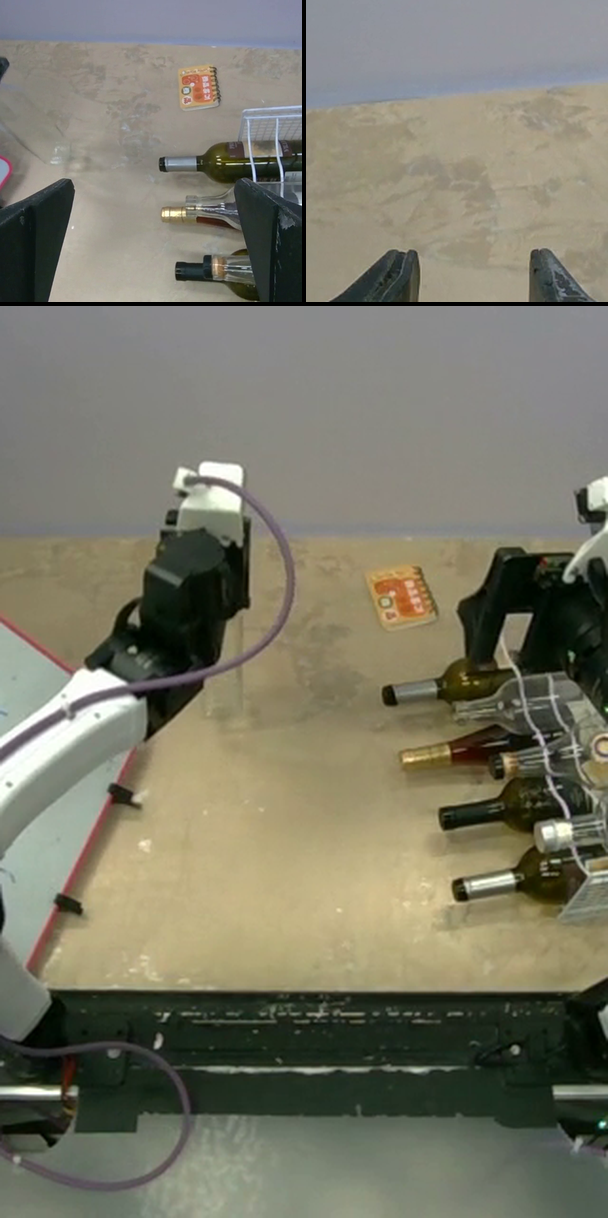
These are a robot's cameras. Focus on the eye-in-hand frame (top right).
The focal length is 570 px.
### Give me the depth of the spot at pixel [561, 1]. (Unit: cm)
About 46.0 cm.

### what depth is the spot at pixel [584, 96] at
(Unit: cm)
About 52.3 cm.

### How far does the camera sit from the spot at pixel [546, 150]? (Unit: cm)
About 49.4 cm.

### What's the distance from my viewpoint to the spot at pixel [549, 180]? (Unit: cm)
About 47.6 cm.

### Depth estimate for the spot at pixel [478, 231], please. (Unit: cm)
About 45.7 cm.

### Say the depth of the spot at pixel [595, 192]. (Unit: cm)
About 46.4 cm.

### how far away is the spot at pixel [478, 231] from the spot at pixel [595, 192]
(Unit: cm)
About 10.3 cm.

